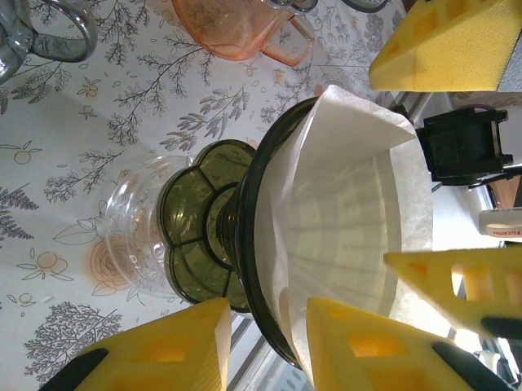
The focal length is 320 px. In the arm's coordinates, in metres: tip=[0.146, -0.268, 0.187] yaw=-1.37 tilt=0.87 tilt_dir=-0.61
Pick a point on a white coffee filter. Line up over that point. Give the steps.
White coffee filter: pixel (342, 204)
Going straight down, the gripper lands at: (269, 312)
Offset right in the image: about 0.069 m
Offset up in the image: about 0.037 m
Image right, in the arm's axes = (cos(yaw), sin(yaw)) = (cos(-1.37), sin(-1.37)) = (0.199, -0.980)
Image up, in the arm's axes = (-sin(yaw), cos(yaw)) = (0.980, 0.199)
Move = offset right * image right + offset up * image up = 0.069 * (0.199, -0.980) + 0.037 * (0.980, 0.199) = (0.050, -0.060) m
Goal = tip + move = (0.146, -0.268) + (0.050, -0.060) = (0.196, -0.328) m
Distance to move = sqrt(0.050^2 + (-0.060)^2) = 0.078 m
Lined up before moving (within 0.02 m)? 0.078 >= 0.02, so no
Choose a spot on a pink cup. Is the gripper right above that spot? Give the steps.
Pink cup: pixel (236, 28)
Going straight down, the gripper lands at: (269, 312)
Offset right in the image: about 0.104 m, after correcting for the viewing angle (in raw pixels, the point is left of the landing spot)
Offset up in the image: about 0.218 m
Image right, in the arm's axes = (cos(yaw), sin(yaw)) = (cos(-1.37), sin(-1.37)) = (0.199, -0.980)
Image up, in the arm's axes = (-sin(yaw), cos(yaw)) = (0.980, 0.199)
Move = offset right * image right + offset up * image up = 0.104 * (0.199, -0.980) + 0.218 * (0.980, 0.199) = (0.234, -0.059) m
Goal = tip + move = (0.146, -0.268) + (0.234, -0.059) = (0.380, -0.327) m
Distance to move = sqrt(0.234^2 + (-0.059)^2) = 0.241 m
Lined up (within 0.02 m)? 0.241 >= 0.02, so no
